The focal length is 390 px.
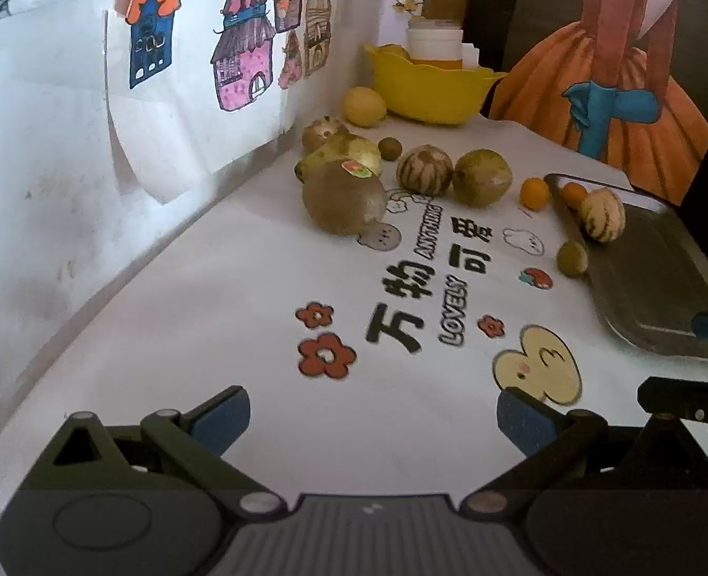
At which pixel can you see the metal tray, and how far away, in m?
(672,268), 0.318 m

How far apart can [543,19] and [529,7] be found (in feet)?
0.140

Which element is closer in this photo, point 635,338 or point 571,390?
point 571,390

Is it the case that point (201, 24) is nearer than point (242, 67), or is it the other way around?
point (201, 24)

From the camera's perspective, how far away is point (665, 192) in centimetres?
76.4

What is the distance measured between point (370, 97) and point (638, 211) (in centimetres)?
38.9

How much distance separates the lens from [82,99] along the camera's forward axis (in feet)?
0.473

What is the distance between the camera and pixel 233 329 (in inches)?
8.14

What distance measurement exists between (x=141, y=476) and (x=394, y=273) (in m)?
0.218

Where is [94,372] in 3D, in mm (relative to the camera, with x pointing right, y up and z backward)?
(-135, -43, -165)

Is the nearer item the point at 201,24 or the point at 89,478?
the point at 89,478

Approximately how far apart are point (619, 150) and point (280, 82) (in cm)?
86.2

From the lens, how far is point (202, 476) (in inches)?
2.68

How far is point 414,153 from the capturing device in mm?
342

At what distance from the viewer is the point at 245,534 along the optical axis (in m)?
0.050

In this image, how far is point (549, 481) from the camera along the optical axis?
0.061 metres

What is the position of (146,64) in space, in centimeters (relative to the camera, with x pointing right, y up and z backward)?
(-12.3, 13.0, -17.5)

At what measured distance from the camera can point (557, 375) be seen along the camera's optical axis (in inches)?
8.15

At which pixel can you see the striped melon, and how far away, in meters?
(602, 215), 0.317 meters

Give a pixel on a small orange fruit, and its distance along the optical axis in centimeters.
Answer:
(573,194), 37.6 centimeters
